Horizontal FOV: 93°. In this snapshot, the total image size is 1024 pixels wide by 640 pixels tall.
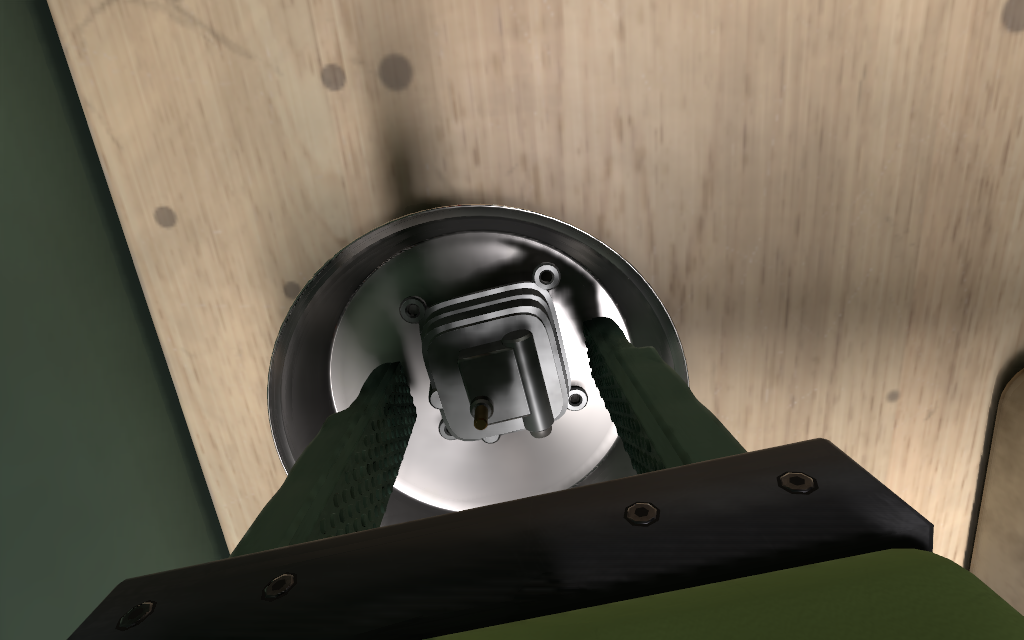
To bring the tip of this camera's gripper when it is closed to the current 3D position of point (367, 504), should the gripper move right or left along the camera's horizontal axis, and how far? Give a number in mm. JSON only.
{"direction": "left", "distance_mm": 31}

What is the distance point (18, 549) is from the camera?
147 mm

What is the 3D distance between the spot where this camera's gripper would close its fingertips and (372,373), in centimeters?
4.6

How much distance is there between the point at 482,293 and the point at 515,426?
0.051 m

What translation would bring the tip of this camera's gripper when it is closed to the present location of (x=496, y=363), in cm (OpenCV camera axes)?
(0.0, -0.5, -2.6)

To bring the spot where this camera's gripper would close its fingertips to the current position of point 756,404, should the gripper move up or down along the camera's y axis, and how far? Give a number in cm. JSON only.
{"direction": "down", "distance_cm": 2.0}

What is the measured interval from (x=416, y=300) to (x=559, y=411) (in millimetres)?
68

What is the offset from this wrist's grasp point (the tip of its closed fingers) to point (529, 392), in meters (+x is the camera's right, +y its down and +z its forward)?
(0.011, 0.005, -0.022)

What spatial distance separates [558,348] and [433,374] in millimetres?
47

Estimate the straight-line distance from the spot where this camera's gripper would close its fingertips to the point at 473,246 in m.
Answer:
0.048

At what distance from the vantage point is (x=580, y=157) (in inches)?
7.41

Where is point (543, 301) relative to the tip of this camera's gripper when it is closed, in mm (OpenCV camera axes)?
(17, -26, -8)

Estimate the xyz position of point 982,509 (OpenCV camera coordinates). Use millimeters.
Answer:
(230, 93, 237)

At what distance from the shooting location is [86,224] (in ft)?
0.598

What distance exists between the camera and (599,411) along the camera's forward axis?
0.207 meters

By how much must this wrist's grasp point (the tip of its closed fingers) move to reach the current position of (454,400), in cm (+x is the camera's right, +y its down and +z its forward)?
(-1.5, 1.0, -1.1)

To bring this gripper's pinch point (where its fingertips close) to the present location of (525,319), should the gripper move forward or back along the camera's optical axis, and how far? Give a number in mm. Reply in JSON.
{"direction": "back", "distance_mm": 19}

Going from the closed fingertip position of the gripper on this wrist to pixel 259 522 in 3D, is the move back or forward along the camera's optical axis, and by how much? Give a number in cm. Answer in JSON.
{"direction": "back", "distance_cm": 8.4}

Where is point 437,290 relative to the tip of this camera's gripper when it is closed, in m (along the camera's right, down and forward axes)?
(-0.024, -0.030, 0.005)

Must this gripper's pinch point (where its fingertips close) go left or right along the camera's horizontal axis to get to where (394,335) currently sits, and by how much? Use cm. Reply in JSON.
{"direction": "left", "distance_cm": 4.2}
